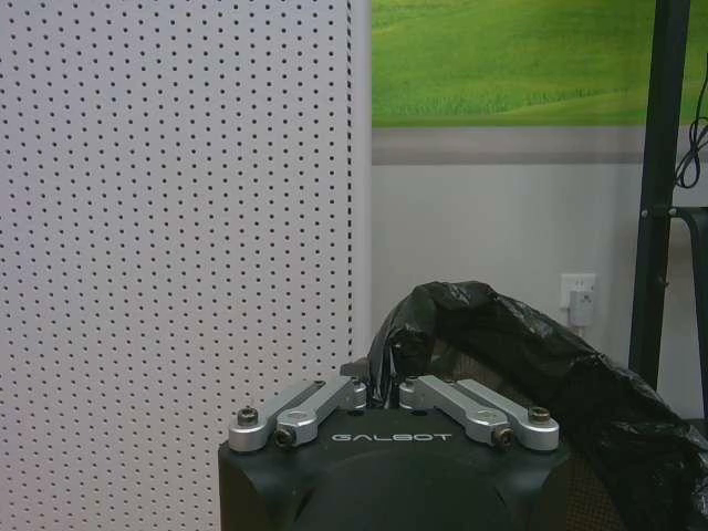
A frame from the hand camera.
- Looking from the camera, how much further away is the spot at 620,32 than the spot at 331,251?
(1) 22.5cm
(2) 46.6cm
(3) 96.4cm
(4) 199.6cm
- 2
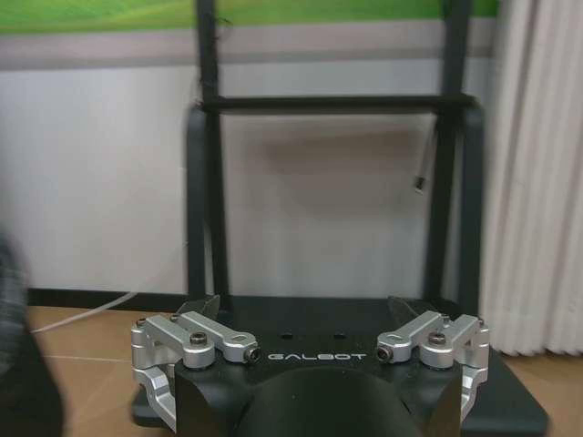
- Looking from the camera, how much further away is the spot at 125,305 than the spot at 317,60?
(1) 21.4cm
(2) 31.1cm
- 1
